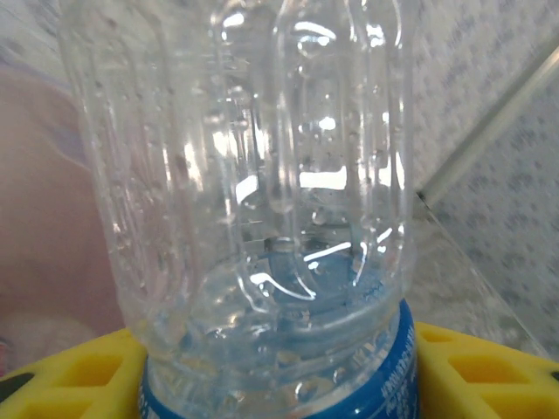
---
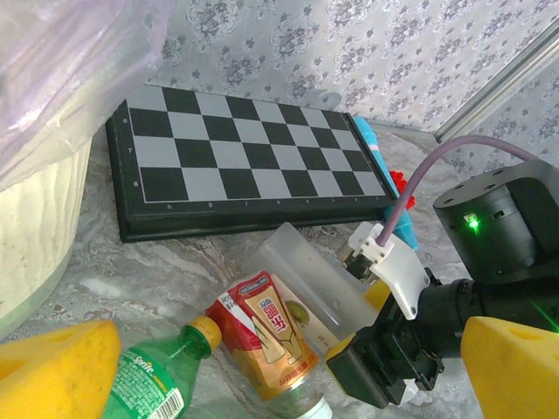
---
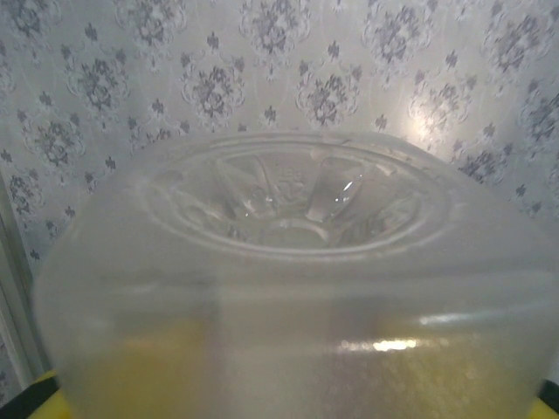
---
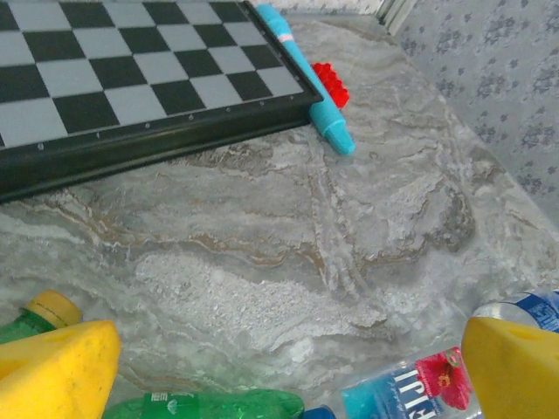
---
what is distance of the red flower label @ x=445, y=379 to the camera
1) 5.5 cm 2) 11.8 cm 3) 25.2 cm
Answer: 3
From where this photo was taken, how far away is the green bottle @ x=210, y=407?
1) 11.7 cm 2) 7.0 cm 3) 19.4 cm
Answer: 3
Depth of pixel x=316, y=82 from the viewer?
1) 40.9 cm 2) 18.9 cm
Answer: 1
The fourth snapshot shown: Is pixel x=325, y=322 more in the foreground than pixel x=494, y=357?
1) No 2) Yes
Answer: 1
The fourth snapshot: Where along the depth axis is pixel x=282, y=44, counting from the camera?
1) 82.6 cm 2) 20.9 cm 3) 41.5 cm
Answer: 3
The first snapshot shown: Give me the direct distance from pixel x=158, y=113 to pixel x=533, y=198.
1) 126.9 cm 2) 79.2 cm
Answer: 2
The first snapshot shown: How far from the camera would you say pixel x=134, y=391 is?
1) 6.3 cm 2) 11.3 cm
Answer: 1
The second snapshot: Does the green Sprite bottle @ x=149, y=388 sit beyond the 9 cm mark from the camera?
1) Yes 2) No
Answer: 1
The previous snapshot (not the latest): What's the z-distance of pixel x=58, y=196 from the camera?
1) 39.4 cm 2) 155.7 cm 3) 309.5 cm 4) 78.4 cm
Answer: 1
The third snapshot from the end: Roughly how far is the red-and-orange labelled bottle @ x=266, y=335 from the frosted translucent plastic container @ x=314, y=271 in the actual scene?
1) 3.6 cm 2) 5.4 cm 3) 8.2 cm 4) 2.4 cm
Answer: 3
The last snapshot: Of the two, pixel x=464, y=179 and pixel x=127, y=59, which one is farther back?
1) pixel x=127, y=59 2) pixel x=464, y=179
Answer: 2
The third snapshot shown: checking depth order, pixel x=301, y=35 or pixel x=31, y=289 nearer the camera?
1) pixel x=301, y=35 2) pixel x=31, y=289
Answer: 1
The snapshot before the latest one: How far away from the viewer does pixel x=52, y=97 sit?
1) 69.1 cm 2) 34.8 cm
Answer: 2
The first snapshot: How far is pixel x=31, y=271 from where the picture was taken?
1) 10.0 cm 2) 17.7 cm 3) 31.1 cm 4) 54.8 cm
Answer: 3
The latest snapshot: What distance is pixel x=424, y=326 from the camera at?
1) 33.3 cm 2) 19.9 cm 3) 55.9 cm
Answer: 1
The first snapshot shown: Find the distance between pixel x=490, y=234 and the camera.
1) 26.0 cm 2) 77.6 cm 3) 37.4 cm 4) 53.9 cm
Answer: 2
